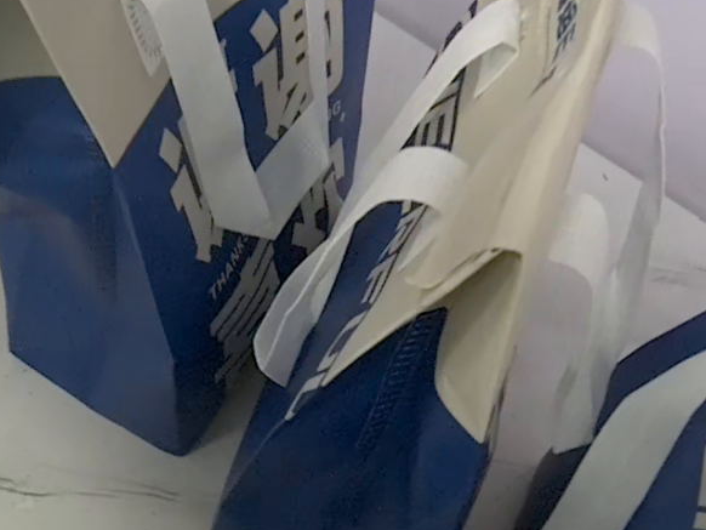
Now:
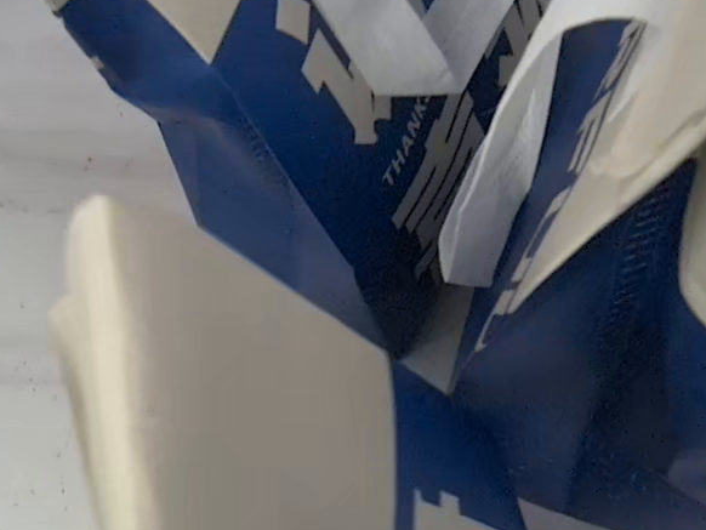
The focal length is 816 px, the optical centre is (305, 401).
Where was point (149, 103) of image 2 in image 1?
[10, 191]
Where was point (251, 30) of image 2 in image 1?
[143, 151]
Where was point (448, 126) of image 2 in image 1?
[256, 265]
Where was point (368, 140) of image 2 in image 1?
[204, 258]
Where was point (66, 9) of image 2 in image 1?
out of view
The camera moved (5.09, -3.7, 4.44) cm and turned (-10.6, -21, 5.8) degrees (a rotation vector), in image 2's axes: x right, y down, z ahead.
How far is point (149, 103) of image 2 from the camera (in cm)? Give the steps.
In image 1: (10, 191)
Lens distortion: small, but non-square pixels can throw off triangulation
Depth by eye ≈ 30.7 cm
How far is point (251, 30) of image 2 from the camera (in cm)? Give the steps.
In image 1: (143, 151)
Lens distortion: small, but non-square pixels can throw off triangulation
Depth by eye ≈ 22.8 cm
